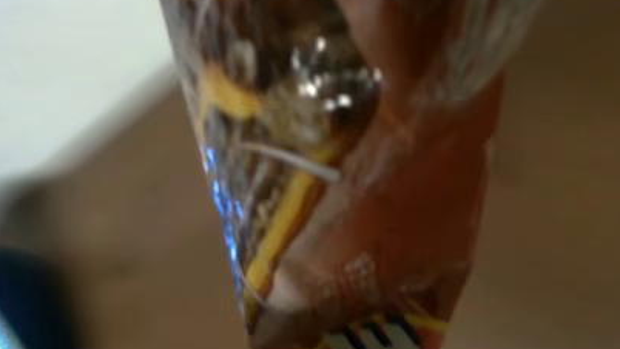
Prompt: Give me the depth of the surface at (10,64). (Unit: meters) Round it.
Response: approximately 0.31 m

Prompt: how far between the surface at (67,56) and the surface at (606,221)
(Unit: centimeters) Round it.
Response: approximately 33 cm

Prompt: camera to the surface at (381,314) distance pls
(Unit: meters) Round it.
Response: approximately 0.06 m

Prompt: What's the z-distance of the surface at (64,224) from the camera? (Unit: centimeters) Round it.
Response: approximately 43 cm

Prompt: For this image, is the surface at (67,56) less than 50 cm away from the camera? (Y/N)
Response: Y

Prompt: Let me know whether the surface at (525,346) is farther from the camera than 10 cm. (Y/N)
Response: Y

